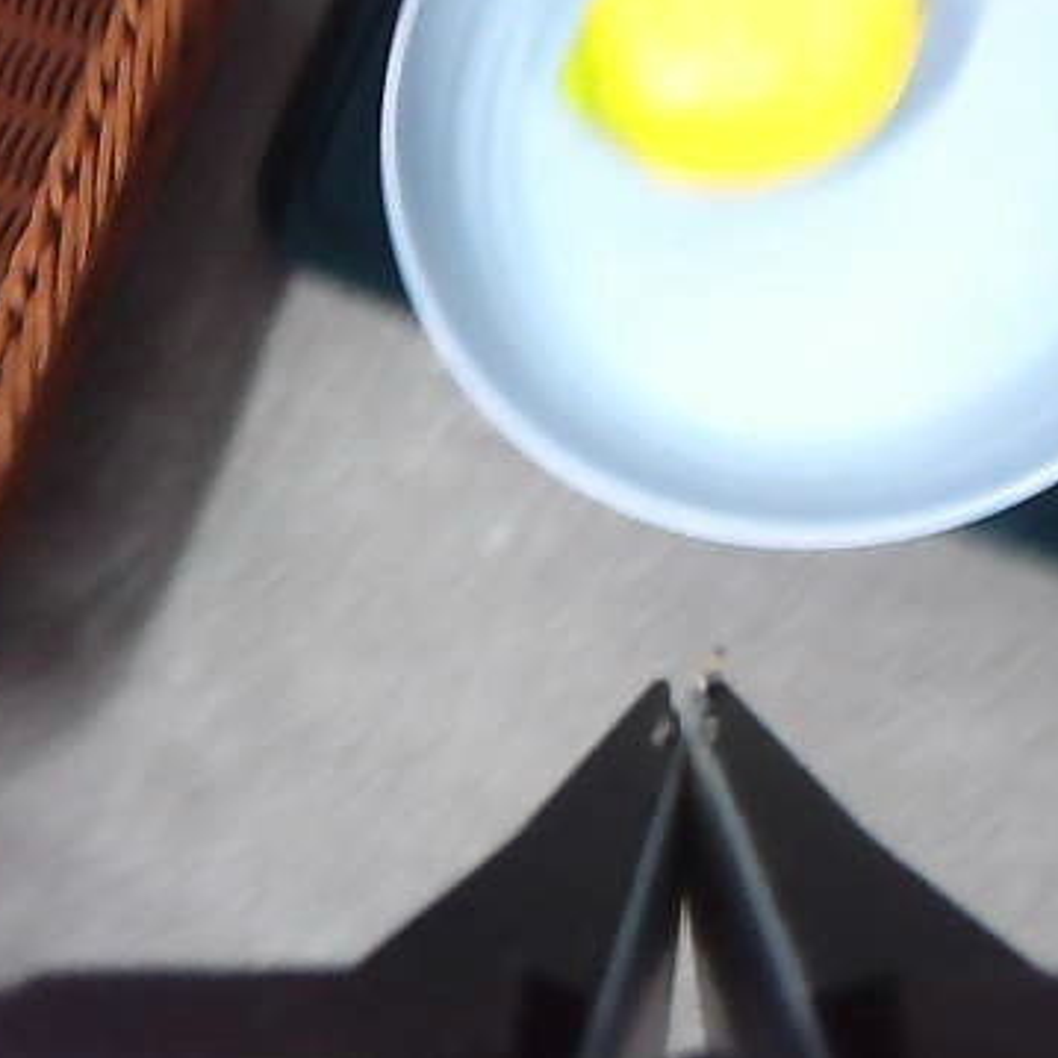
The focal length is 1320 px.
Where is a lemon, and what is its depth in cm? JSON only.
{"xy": [744, 48], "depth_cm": 25.9}
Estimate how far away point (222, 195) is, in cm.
34.0
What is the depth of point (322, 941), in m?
0.307
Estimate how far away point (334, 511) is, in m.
0.324
